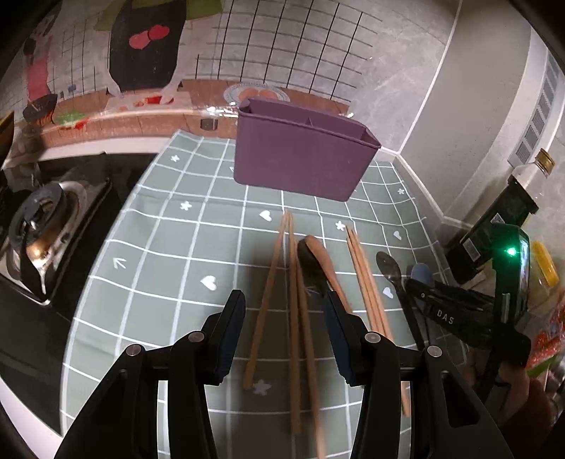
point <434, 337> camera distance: 0.197 m.
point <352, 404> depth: 0.142 m.
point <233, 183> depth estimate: 0.294 m.
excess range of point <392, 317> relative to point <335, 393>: 0.062 m.
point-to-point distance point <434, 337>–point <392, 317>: 0.072 m.
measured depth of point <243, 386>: 0.140 m.
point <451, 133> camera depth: 0.253 m.
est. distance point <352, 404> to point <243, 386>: 0.096 m.
